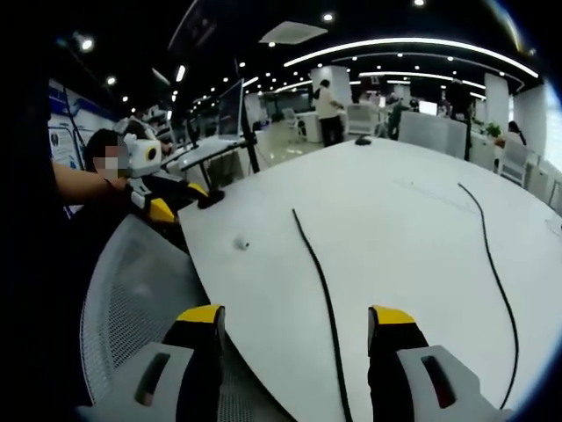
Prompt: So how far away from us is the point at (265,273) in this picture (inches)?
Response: About 11.8 in

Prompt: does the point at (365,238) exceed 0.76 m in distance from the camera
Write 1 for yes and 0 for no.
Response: 0

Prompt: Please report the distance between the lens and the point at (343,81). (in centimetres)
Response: About 474.9 cm

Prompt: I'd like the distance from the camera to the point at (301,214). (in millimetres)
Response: About 431 mm

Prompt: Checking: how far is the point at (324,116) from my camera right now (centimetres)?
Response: About 323.9 cm

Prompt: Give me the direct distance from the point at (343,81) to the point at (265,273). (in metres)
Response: About 6.692 m

